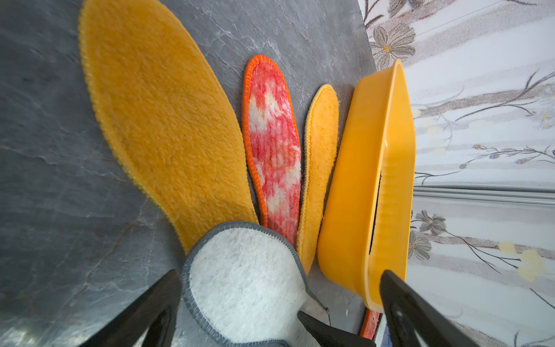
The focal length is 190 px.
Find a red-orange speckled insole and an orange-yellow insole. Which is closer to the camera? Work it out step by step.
Red-orange speckled insole: at (272, 128), depth ~ 18.2 cm
Orange-yellow insole: at (164, 112), depth ~ 11.4 cm
Compare the depths: 11.4 < 18.2
Closer: orange-yellow insole
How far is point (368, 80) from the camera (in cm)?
32.0
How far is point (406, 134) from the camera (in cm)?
43.8
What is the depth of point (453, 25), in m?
0.377
